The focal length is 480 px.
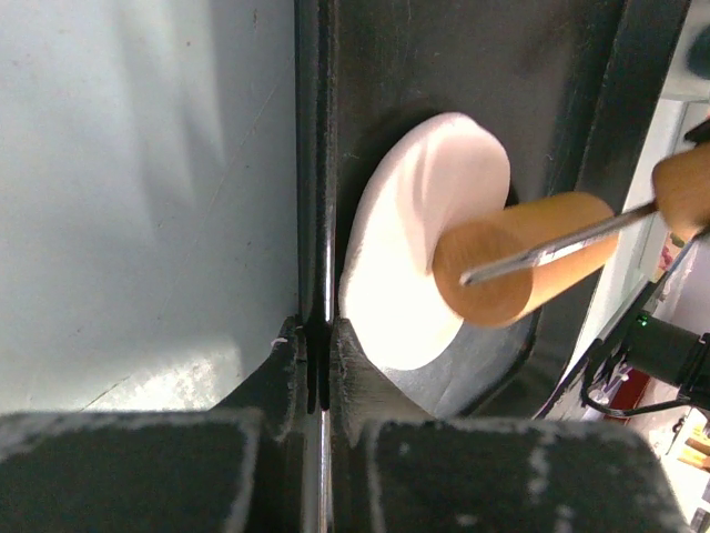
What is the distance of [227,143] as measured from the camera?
0.367 ft

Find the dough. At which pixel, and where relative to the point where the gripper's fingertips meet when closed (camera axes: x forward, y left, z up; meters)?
(403, 278), offset (0.026, -0.028, 0.015)

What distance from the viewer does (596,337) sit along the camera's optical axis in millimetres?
499

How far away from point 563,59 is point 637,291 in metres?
0.43

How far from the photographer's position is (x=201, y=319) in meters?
0.12

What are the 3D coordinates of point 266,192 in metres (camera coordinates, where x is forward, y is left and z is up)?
(0.126, 0.024, 0.020)

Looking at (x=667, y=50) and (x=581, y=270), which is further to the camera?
(x=667, y=50)

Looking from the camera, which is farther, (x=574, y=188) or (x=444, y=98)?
(x=574, y=188)

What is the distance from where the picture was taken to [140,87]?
0.09 meters

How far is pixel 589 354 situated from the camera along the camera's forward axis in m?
0.50

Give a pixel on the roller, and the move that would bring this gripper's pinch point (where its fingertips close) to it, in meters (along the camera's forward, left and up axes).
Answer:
(518, 257), offset (0.010, -0.064, 0.022)

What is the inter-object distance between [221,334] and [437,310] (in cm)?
10.1

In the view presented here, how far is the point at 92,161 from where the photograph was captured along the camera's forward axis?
0.299 ft

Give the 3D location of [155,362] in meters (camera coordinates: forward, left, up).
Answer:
(0.119, 0.051, -0.025)

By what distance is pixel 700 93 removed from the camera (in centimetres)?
31.3

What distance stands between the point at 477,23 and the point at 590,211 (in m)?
0.09

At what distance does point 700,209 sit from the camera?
0.15 metres

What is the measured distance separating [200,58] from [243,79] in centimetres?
1.2

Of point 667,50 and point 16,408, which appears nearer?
point 16,408
